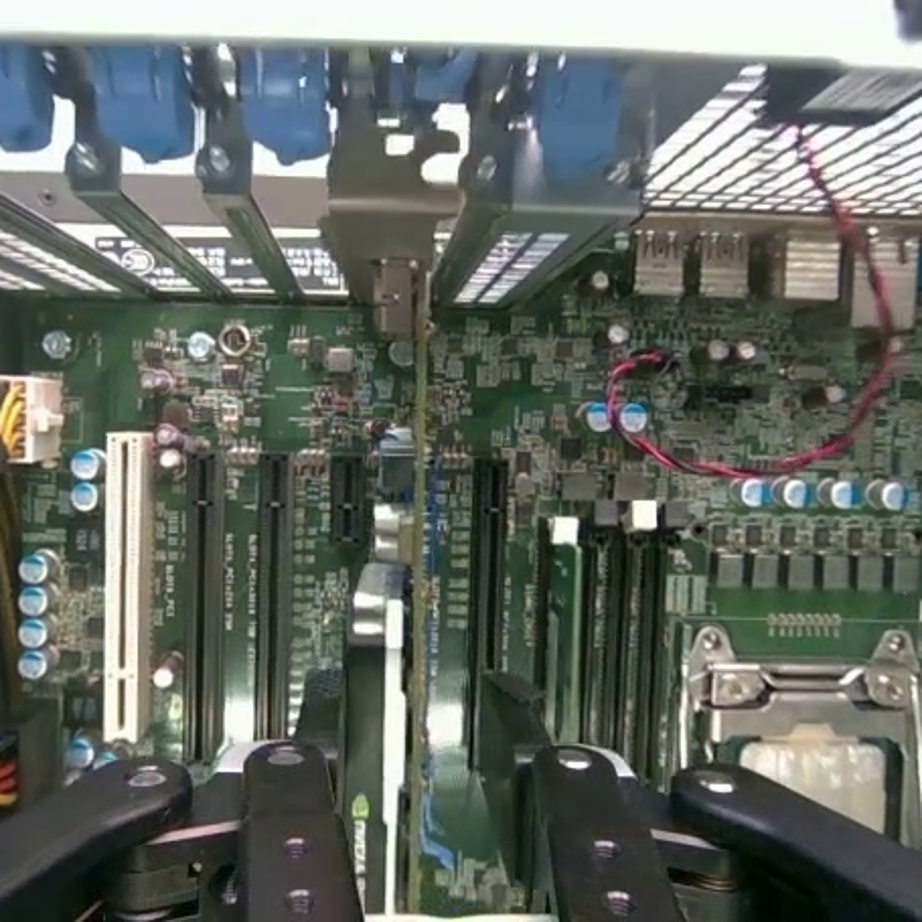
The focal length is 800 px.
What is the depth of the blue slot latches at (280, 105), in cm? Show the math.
True size: about 1.1 cm
Edges: (244, 107), (326, 103)
Size in the image = sqrt((326 - 244)^2 + (107 - 103)^2) = 82 px
Distance from the camera = focal length * true size / size in the image = 800 * 1.1 / 82 = 10.7 cm
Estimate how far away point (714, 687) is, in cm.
23.1
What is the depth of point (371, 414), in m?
0.23
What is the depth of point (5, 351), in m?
0.23
